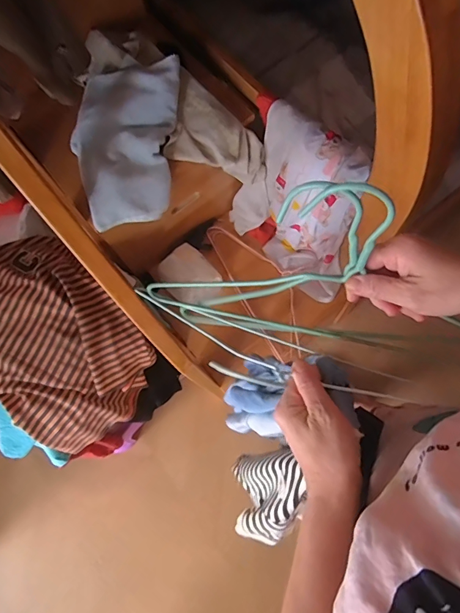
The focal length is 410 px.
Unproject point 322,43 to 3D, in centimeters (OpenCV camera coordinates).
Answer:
(24.2, -69.1, 108.0)

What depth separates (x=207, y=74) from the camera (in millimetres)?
886

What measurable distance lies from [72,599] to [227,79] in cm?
134.0

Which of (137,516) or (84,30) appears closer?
(84,30)

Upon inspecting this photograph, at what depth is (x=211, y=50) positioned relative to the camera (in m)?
0.86

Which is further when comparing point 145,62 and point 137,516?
point 137,516

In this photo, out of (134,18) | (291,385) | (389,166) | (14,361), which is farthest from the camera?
(134,18)

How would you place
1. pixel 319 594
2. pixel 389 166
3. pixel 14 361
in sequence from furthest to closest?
pixel 14 361 → pixel 389 166 → pixel 319 594

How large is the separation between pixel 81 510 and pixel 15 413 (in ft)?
1.77

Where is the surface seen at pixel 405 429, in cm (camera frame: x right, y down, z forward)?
(16.5, 11.5, 38.6)

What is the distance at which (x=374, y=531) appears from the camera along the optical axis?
0.824 feet

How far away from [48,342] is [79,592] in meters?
0.76

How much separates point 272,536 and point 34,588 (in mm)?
832

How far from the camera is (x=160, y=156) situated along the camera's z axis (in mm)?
783

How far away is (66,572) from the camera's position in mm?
1095

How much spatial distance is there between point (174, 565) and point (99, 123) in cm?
111.1

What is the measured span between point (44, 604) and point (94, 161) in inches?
43.90

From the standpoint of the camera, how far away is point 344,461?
312 millimetres

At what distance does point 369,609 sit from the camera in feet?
0.69

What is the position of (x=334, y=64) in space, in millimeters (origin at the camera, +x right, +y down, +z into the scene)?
(272, -627, 1067)

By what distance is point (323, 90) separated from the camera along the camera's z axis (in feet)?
3.62

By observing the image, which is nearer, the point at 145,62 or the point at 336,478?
the point at 336,478

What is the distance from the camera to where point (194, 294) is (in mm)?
994
